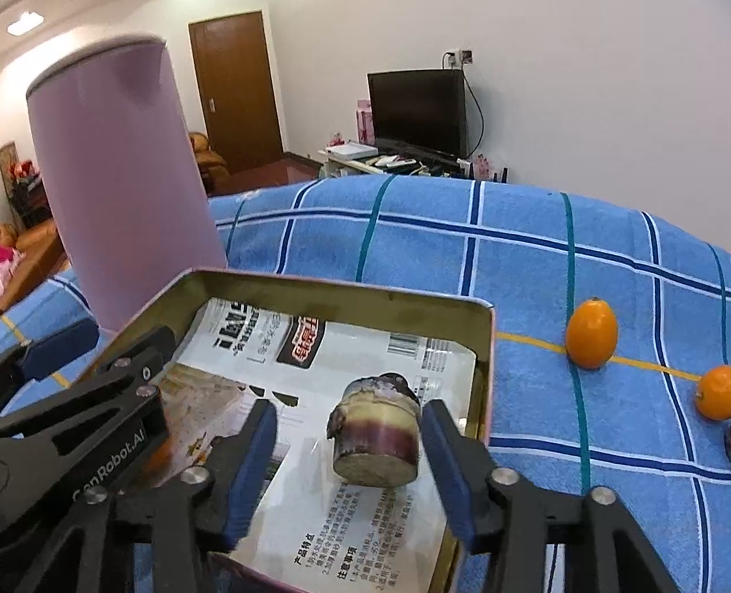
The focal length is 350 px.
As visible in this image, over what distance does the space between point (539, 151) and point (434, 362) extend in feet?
4.768

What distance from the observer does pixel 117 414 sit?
3.18 inches

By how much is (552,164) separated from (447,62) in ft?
2.452

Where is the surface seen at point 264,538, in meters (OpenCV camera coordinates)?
(-0.042, 0.103, 0.119)

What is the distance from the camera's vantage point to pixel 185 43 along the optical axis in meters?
2.850

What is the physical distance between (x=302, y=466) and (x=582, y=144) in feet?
4.769

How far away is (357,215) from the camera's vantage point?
0.285 meters

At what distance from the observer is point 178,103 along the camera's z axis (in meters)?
0.214

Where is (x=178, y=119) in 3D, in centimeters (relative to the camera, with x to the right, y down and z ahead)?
(-14.0, -13.8, 21.5)

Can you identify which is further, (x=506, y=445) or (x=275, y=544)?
(x=506, y=445)

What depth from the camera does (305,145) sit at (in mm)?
3527

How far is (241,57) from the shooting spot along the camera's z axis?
3266mm

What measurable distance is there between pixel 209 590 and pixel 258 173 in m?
4.198

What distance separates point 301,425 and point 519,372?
0.419 feet

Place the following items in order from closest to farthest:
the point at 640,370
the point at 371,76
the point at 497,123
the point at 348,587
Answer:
1. the point at 348,587
2. the point at 640,370
3. the point at 497,123
4. the point at 371,76

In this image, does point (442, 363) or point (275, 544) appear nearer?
point (275, 544)

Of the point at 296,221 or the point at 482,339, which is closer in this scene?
the point at 482,339

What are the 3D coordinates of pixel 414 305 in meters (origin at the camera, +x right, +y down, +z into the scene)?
(0.026, 0.005, 0.189)

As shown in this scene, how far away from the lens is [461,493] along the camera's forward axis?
2.85 inches

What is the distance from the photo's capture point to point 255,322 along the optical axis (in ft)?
0.757

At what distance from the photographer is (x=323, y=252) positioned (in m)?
0.283

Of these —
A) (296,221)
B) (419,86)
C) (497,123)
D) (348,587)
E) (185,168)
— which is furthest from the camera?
(419,86)

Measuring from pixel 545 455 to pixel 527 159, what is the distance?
60.24 inches
